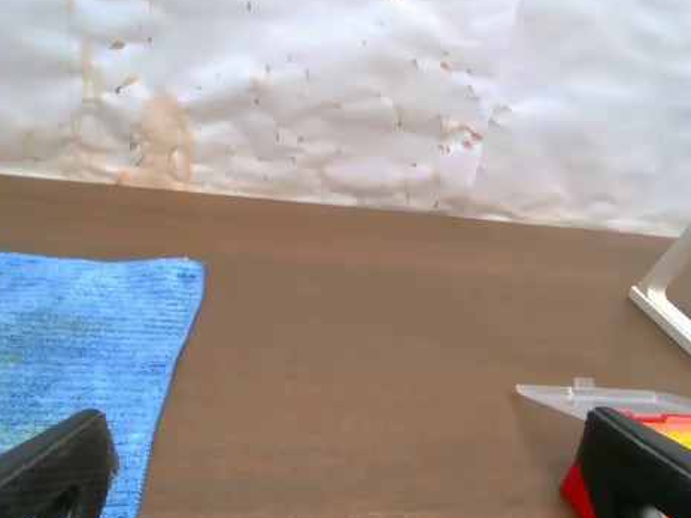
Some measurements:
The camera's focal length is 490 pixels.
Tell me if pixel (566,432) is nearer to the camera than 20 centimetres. no
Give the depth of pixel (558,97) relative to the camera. 60.3 centimetres
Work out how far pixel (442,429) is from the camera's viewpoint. 32.7 centimetres
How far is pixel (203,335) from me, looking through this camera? 37.1 centimetres
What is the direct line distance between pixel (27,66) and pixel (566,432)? 62.5 centimetres
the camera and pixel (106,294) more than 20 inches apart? no
